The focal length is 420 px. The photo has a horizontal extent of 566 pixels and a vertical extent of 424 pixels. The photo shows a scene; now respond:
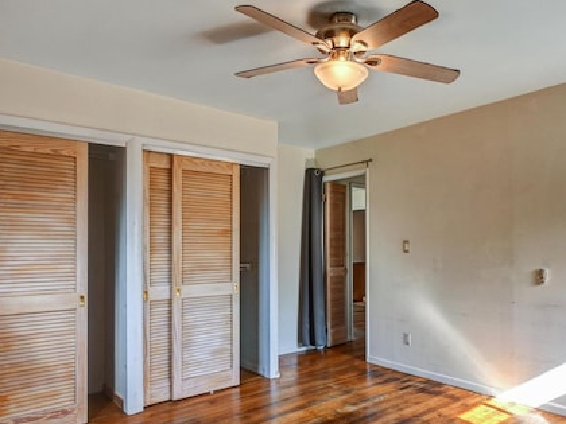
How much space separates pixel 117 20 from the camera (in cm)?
236

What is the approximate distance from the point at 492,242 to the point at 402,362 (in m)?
1.52

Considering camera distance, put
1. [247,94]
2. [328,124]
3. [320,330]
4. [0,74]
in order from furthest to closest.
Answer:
[320,330] → [328,124] → [247,94] → [0,74]

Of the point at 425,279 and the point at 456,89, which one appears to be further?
the point at 425,279

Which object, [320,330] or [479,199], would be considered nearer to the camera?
[479,199]

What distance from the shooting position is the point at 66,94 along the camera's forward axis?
3.05m

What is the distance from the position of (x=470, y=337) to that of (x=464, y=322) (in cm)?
14

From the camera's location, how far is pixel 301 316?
499cm

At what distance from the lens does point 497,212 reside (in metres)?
3.38

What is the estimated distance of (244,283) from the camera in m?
4.50

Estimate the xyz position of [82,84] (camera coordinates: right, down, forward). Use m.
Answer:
(-1.38, -0.88, 3.12)

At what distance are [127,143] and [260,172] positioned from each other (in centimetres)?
128

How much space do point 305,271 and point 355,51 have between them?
10.2 feet

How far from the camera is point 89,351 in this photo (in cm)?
370

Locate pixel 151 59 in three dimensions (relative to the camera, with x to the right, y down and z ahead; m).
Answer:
(-0.82, -0.95, 2.81)

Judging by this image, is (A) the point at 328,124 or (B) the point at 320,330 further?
(B) the point at 320,330

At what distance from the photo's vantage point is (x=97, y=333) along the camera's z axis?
148 inches

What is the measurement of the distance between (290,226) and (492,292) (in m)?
2.39

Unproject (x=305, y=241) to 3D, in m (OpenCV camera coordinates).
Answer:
(0.28, 0.36, 5.04)

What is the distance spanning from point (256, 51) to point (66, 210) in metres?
1.69

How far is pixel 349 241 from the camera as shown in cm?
545

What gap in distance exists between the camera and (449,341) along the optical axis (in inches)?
144

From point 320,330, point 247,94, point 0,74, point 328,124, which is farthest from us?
point 320,330
